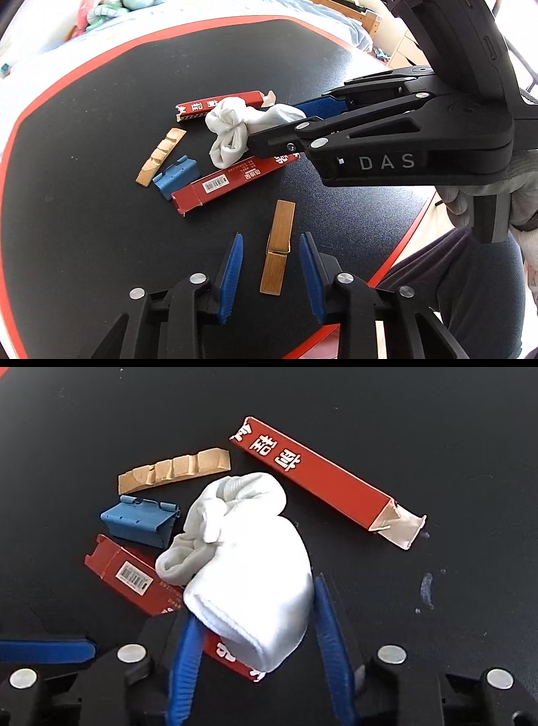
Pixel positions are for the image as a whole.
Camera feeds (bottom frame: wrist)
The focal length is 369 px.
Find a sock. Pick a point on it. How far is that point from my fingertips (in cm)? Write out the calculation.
Where the fingertips would meet: at (260, 596), depth ≈ 12.9 cm
Sock: at (247, 574), depth ≈ 10.1 cm
Forward = object depth − fingertip depth = 10.1 − 12.9 = -2.8 cm
Right of the fingertips ≈ -0.4 cm
Down from the fingertips ≈ -1.4 cm
Total distance = √(forward² + right² + down²) = √((-2.8)² + (-0.4)² + (-1.4)²) = 3.2 cm
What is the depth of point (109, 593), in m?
0.153
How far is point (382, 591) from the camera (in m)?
0.134
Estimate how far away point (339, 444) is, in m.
0.173
